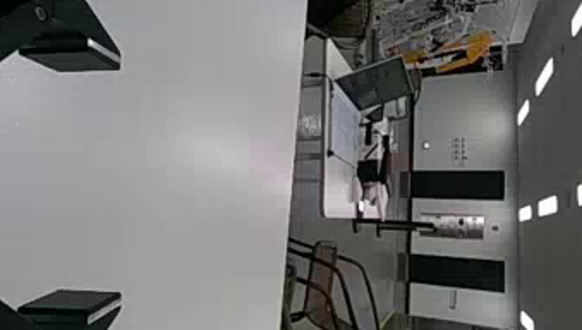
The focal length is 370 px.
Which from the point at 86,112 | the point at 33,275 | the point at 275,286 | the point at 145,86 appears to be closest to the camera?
the point at 33,275

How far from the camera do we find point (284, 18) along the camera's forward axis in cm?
63.4

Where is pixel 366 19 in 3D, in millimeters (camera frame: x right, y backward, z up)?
(329, -1647, 632)

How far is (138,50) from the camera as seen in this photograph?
32.8 cm

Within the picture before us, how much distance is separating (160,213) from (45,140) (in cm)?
12.8

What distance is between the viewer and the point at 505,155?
7970 millimetres

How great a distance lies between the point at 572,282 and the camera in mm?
5043

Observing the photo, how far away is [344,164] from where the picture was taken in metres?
1.37

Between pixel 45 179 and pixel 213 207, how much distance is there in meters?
0.21

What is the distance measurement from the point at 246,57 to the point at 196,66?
0.12 meters

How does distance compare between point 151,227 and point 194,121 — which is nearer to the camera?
point 151,227

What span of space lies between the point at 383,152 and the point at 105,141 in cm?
135.8

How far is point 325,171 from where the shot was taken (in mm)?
1190

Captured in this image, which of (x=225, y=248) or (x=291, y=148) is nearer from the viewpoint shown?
(x=225, y=248)

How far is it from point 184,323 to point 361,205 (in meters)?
1.28

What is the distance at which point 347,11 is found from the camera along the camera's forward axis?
1.57 metres

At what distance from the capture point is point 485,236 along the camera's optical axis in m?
8.04

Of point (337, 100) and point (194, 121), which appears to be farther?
point (337, 100)

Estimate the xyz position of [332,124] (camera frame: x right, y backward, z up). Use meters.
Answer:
(0.135, -1.233, 0.132)

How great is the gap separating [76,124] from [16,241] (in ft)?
0.30

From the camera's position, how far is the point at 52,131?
25.7 cm

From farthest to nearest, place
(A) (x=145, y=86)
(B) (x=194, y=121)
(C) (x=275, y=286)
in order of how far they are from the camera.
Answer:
(C) (x=275, y=286) > (B) (x=194, y=121) > (A) (x=145, y=86)

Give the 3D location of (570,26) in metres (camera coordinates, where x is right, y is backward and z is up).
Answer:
(3.935, -5.296, 1.944)
